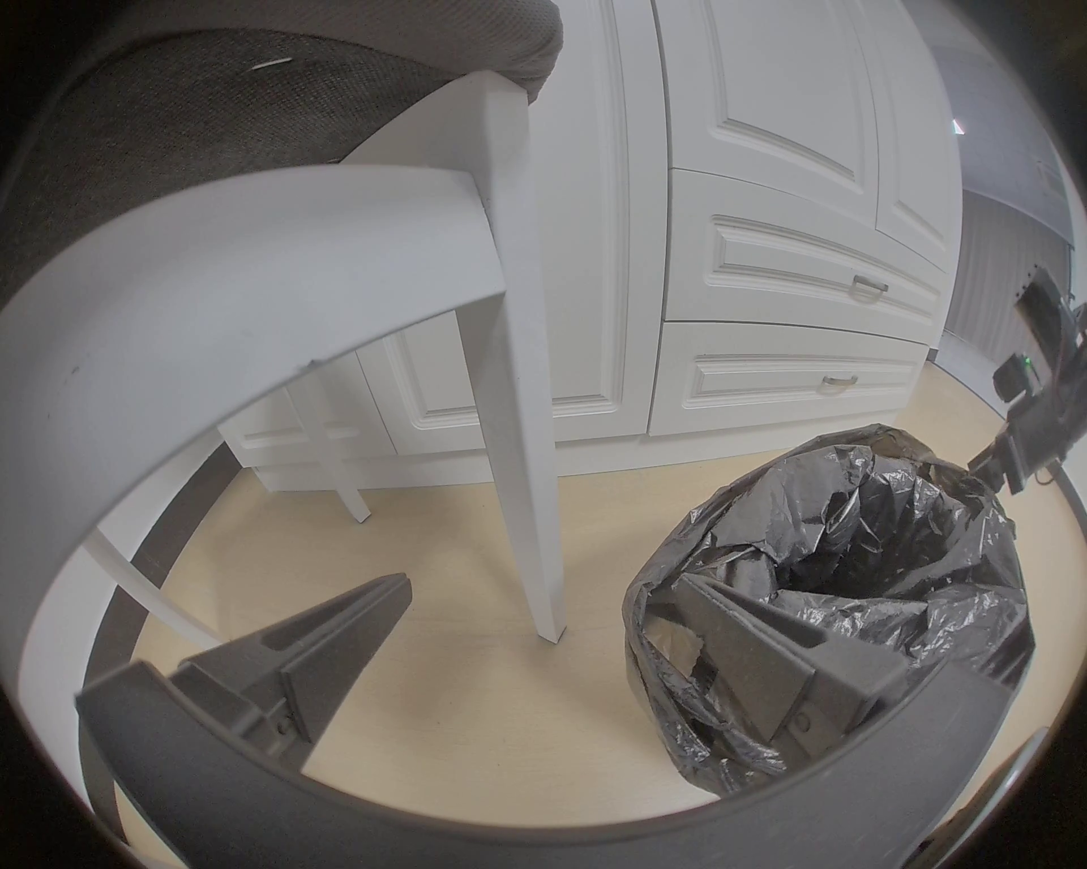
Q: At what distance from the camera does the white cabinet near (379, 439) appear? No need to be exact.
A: 43 cm
